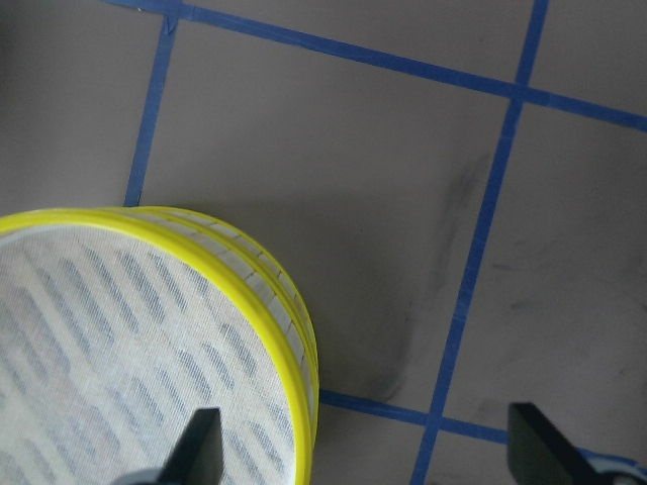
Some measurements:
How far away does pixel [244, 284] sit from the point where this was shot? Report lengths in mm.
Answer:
212
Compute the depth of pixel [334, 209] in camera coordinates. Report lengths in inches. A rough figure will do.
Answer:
13
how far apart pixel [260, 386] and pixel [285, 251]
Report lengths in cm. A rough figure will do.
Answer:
11
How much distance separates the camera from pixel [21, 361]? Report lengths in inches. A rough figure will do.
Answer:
10
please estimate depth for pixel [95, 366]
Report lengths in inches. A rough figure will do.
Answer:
10
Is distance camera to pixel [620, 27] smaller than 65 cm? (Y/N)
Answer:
Y
